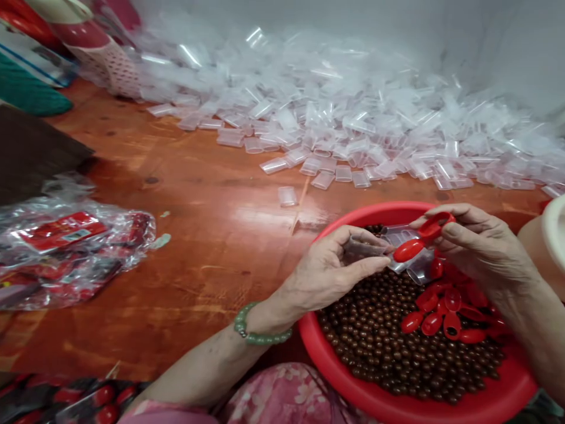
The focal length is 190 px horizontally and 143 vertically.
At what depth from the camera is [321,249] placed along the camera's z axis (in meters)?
0.17

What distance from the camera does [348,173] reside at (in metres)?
0.42

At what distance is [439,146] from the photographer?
40.1cm

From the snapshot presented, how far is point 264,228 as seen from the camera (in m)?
0.39

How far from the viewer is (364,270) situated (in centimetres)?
16.0

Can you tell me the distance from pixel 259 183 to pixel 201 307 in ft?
1.01

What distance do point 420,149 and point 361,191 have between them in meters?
0.22

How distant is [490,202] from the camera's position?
1.130 feet

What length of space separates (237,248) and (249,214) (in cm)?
8.6

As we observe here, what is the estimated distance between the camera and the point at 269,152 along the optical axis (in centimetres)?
48.2

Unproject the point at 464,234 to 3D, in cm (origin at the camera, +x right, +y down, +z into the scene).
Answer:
(15.2, 2.6, 12.7)

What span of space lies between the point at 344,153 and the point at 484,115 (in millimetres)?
412

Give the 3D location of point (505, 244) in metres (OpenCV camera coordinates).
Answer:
(0.184, 0.037, 0.115)

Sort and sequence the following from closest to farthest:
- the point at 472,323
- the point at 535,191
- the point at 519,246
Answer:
the point at 519,246 < the point at 472,323 < the point at 535,191

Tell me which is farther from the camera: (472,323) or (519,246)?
(472,323)

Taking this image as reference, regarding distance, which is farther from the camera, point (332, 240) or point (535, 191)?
point (535, 191)

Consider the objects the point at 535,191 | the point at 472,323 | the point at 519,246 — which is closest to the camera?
the point at 519,246

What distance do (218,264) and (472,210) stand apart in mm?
390

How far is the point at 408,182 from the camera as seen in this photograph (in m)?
0.40

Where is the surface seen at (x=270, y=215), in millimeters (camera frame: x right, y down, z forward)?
(-21, 8, 404)

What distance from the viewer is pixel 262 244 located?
379 millimetres

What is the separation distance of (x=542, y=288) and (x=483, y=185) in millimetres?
431

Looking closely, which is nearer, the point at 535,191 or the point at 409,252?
the point at 409,252
